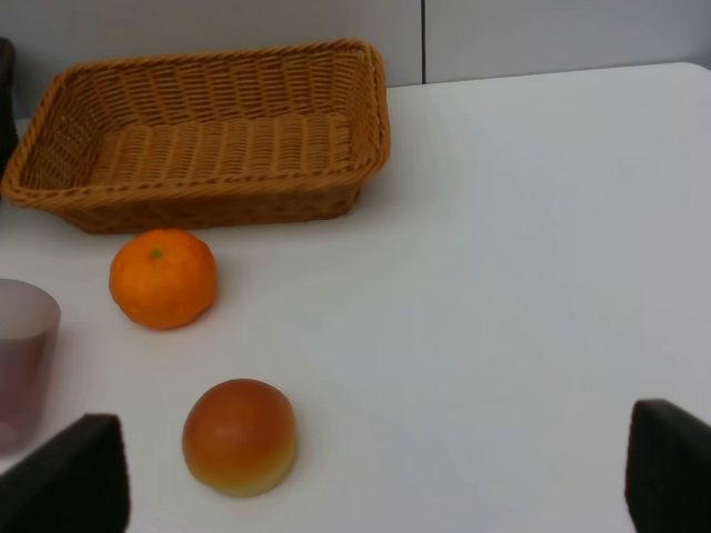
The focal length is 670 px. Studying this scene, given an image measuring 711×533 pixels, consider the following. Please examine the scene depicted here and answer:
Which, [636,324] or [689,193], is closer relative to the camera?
[636,324]

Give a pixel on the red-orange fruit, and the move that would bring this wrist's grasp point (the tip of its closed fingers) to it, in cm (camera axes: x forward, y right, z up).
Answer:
(239, 434), offset (23.6, -6.5, -5.6)

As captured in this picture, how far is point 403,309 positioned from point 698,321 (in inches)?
7.36

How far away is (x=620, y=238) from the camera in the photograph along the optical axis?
48.3cm

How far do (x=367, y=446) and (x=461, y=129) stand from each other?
1.019ft

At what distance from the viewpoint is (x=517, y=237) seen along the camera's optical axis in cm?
49.3

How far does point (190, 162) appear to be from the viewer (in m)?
0.565

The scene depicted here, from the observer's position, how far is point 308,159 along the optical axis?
0.559m

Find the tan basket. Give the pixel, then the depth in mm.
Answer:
(199,139), 585 mm

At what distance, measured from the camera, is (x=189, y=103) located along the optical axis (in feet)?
1.937

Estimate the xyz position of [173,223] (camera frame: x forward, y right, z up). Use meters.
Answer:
(0.517, -0.138, 0.036)

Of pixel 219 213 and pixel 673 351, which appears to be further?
pixel 219 213

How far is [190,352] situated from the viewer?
0.451 m

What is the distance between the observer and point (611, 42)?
60.9cm

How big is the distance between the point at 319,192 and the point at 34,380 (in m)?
0.223

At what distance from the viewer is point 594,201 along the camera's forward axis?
20.11 inches

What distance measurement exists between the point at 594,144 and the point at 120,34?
0.411m

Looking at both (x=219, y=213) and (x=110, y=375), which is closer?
(x=110, y=375)

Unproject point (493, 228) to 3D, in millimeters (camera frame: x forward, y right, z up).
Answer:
(502, 105, 32)
